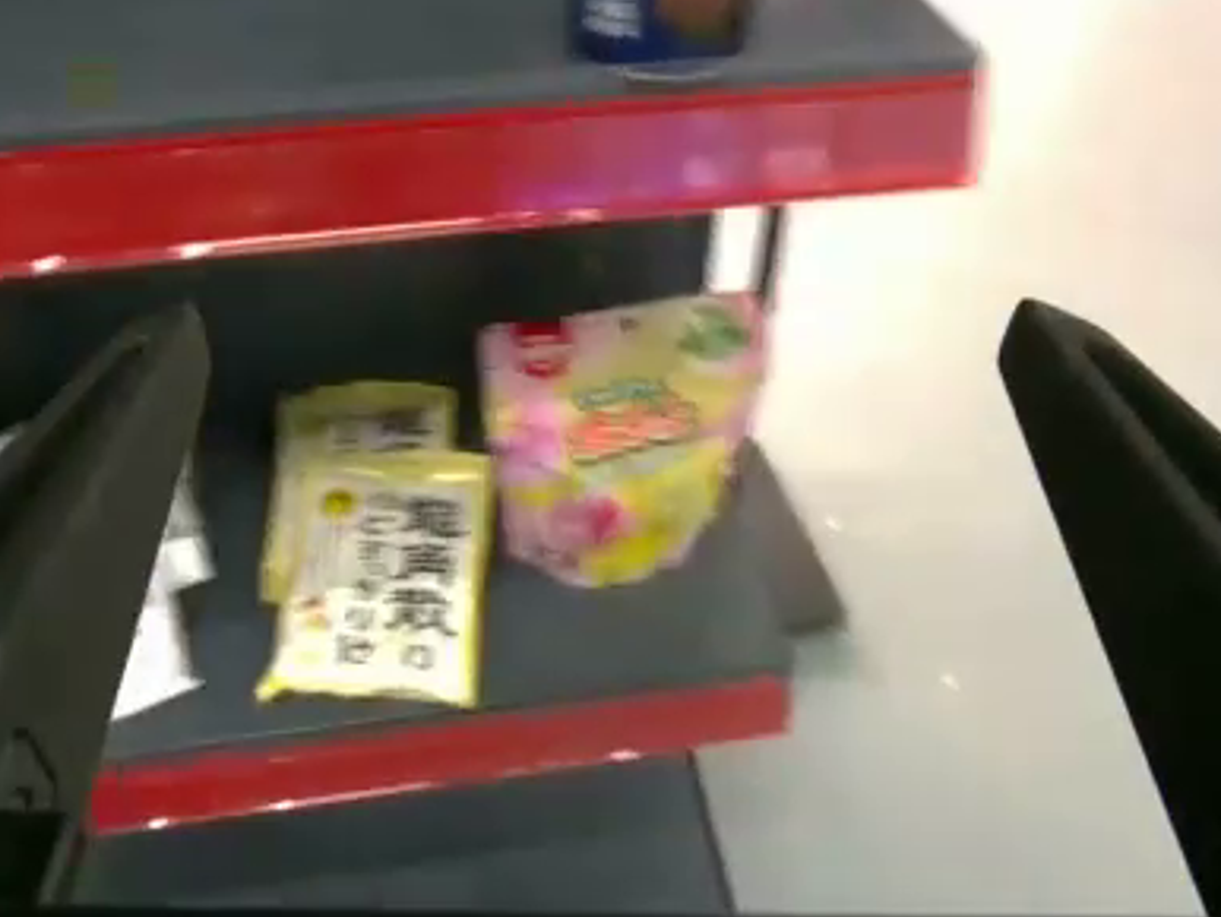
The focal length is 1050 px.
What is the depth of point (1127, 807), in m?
1.184
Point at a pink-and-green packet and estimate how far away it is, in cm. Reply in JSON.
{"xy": [615, 437], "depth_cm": 63.5}
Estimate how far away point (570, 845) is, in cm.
100.2
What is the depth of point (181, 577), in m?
0.691
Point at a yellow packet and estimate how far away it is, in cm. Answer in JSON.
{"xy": [371, 580], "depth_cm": 68.5}
